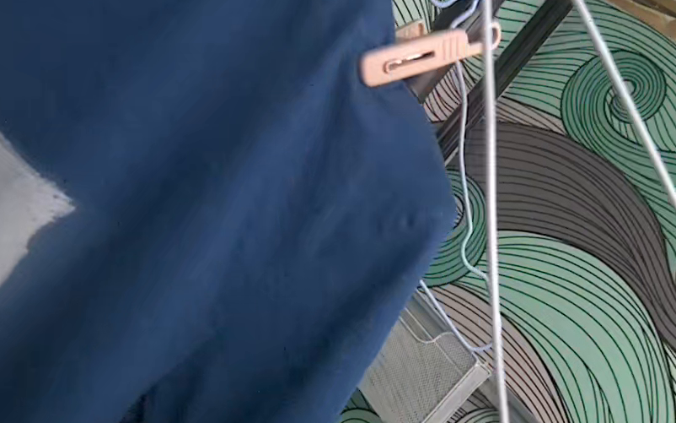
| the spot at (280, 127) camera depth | 27.3 centimetres |
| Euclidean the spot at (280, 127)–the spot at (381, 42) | 5.7 centimetres |
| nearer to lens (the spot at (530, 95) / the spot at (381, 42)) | the spot at (381, 42) |
